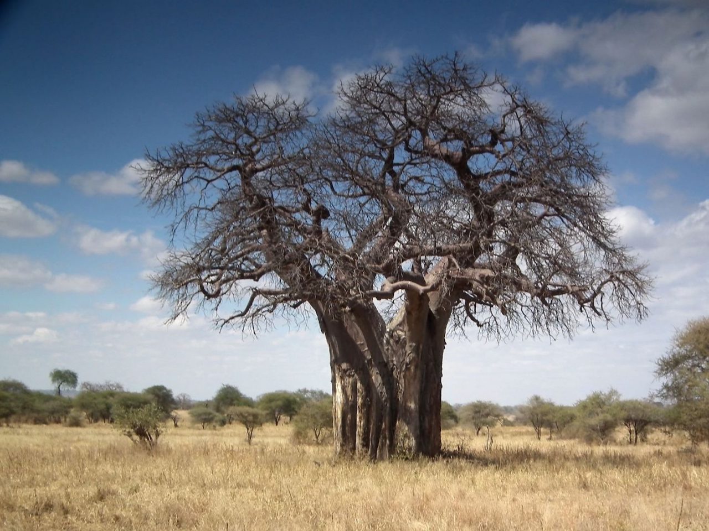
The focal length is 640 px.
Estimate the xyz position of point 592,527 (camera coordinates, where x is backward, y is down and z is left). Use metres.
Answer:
(-5.73, 2.35, -2.14)

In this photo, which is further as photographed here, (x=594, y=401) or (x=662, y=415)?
(x=594, y=401)

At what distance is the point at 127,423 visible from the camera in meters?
13.1

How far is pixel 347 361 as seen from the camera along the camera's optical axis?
10945 mm

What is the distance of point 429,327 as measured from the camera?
37.5 feet

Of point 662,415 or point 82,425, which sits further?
point 82,425

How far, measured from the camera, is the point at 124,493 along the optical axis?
7457 millimetres

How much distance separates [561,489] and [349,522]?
333cm

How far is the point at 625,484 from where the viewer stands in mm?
8172

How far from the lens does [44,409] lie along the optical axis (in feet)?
101

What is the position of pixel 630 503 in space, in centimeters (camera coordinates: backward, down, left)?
(-689, 256, -297)

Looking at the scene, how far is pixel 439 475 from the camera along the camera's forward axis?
883cm

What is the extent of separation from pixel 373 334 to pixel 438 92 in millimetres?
4376

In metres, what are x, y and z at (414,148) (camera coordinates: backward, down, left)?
(-11.54, -2.11, -1.08)

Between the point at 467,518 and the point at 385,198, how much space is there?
216 inches

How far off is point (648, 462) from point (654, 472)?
5.68 ft

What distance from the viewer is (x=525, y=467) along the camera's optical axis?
10.0 meters

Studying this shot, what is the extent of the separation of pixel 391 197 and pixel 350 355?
278cm

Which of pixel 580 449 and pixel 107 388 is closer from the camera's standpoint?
pixel 580 449

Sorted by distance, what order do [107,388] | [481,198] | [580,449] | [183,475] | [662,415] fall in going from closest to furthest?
[183,475]
[481,198]
[580,449]
[662,415]
[107,388]

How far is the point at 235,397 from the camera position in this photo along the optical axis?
4228cm

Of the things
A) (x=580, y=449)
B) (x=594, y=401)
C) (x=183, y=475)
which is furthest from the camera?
(x=594, y=401)

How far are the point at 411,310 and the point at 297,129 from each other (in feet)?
13.0
